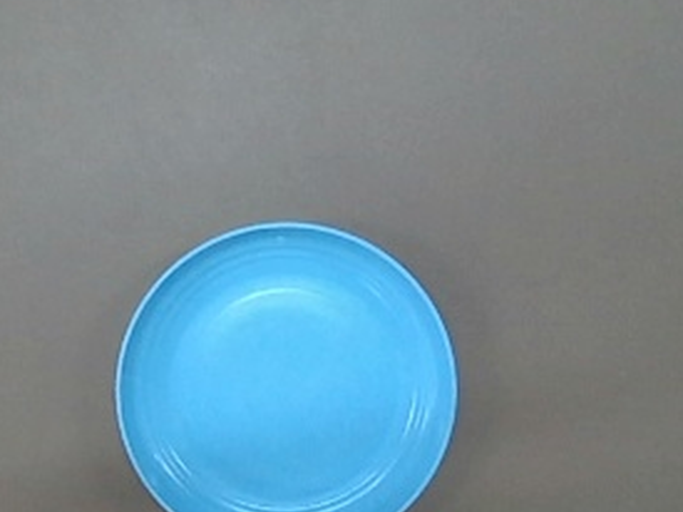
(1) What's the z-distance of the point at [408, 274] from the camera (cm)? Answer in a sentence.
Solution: The z-distance from the camera to the point at [408, 274] is 55.7cm.
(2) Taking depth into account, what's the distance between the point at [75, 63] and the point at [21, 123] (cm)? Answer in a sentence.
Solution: The segment joining the point at [75, 63] and the point at [21, 123] has a length of 4.7cm.
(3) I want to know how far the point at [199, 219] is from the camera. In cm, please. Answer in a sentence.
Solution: The camera sees the point at [199, 219] at a depth of 56.9cm.
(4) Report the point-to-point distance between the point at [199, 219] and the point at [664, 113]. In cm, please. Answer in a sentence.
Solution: A string stretched from the point at [199, 219] to the point at [664, 113] would measure 28.0cm.
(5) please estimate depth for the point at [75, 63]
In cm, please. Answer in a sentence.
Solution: The camera is separated from the point at [75, 63] by 55.8cm.
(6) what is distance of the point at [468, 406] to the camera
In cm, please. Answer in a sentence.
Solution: The camera is separated from the point at [468, 406] by 58.9cm.
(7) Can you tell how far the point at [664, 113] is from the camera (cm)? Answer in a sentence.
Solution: The camera is separated from the point at [664, 113] by 59.6cm.
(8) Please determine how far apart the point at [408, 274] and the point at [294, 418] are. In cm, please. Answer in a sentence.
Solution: The distance from the point at [408, 274] to the point at [294, 418] is 10.9cm.
